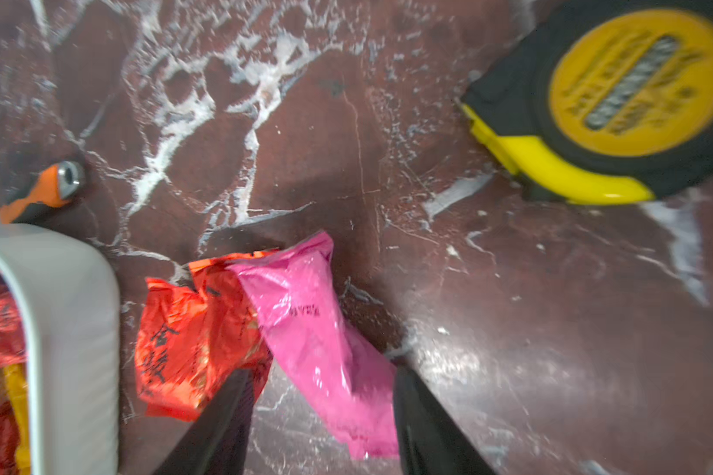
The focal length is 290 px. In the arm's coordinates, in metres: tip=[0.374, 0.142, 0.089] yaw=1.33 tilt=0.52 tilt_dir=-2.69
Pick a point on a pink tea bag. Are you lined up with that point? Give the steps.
Pink tea bag: pixel (308, 333)
Spot straight below the gripper: (344, 343)
Gap right in the image ≈ -0.019 m
Gap up in the image ≈ -0.003 m
Image right, in the arm's axes = (cos(yaw), sin(yaw)) = (cos(1.33), sin(1.33)) = (0.238, 0.971)
Image up, in the arm's axes = (-sin(yaw), cos(yaw)) = (-0.971, 0.238)
Move = gap right × image right + gap up × image up = -0.019 × (0.238, 0.971) + (-0.003) × (-0.971, 0.238) = (-0.002, -0.019) m
Target = tip + move = (0.374, 0.142) + (-0.002, -0.019) = (0.372, 0.123) m
Length of the move = √((-0.002)² + (-0.019)²) = 0.019 m
Lined up (within 0.02 m)? 0.019 < 0.02, so yes
